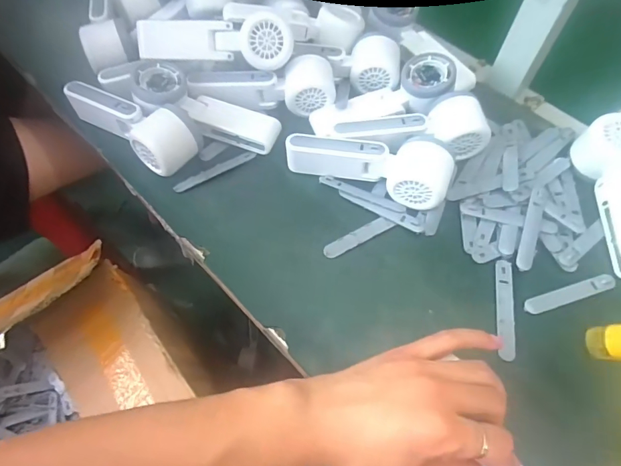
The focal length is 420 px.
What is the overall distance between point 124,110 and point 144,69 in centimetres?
5.3

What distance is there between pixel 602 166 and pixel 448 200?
0.523 ft

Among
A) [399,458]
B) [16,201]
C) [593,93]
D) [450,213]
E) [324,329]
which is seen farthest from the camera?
[593,93]

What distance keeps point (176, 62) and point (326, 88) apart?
170 millimetres

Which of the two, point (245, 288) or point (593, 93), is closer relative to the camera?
point (245, 288)

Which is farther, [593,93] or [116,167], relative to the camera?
[593,93]

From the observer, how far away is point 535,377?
0.362m

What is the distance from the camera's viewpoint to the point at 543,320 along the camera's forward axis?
385 millimetres

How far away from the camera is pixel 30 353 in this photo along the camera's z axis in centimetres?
61.6

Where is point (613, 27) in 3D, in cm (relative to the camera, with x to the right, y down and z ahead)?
(66.3, -44.9, 95.2)

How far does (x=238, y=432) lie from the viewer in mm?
279

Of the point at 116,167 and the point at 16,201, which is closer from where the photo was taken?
the point at 116,167

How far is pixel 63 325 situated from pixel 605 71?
1.221 meters

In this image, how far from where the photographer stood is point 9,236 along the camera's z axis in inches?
29.06

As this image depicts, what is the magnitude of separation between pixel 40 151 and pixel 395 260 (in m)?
0.604

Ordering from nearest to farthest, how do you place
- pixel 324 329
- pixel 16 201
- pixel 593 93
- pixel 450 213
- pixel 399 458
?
1. pixel 399 458
2. pixel 324 329
3. pixel 450 213
4. pixel 16 201
5. pixel 593 93

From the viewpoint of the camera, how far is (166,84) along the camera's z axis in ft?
1.485

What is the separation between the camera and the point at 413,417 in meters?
0.258

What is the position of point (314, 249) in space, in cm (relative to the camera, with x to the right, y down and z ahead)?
(0.3, 1.6, 41.6)

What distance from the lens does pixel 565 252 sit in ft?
1.360

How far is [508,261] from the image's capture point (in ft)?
1.344

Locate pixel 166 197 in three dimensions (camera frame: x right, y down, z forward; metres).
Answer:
(-0.150, -0.037, 0.436)

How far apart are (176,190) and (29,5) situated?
0.463 meters
